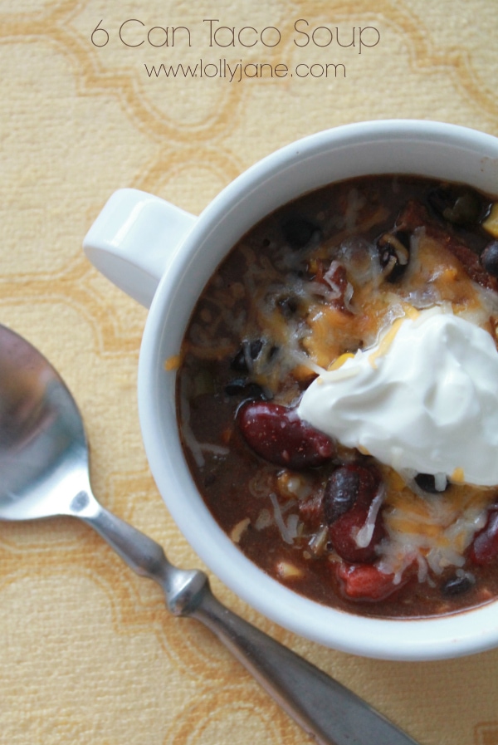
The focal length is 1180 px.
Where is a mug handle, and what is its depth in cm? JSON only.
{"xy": [136, 241], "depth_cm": 22.9}
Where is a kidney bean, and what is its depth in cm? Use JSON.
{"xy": [283, 436], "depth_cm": 23.3}
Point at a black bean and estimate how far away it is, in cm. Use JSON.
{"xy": [340, 493], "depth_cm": 23.0}
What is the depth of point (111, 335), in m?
0.28
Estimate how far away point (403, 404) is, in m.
0.23
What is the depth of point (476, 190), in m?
0.24
